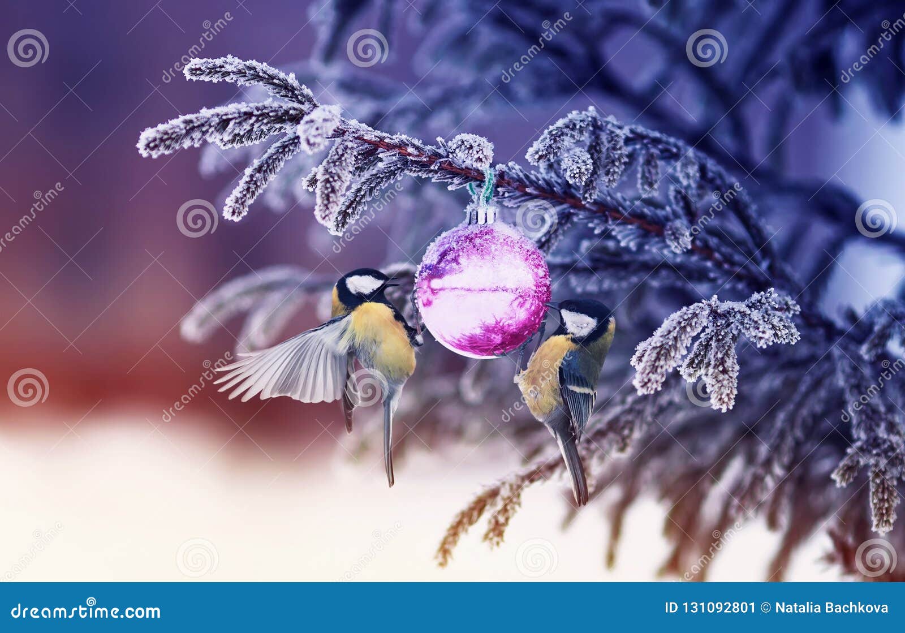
How long is it, the christmas ornament?
Options: 0.105 meters | 0.158 meters
=> 0.105 meters
Width across the christmas ornament, please.
Options: 0.034 meters | 0.160 meters | 0.074 meters
=> 0.074 meters
Not the pixel distance, the real one: how far is the bird at 337,355 from the fir branch at 251,77?
Options: 0.167 meters | 0.359 meters
=> 0.167 meters
How long is the fir branch at 251,77, as best you can tell?
Options: 0.071 meters | 0.034 meters
=> 0.071 meters
Do you know how wide the bird at 337,355 is?
Options: 0.167 meters | 0.119 meters | 0.330 meters | 0.235 meters
=> 0.119 meters
How far off is the bird at 337,355 from whoever took this picture?
Options: 0.519 meters | 1.472 meters | 0.308 meters | 0.874 meters
=> 0.519 meters
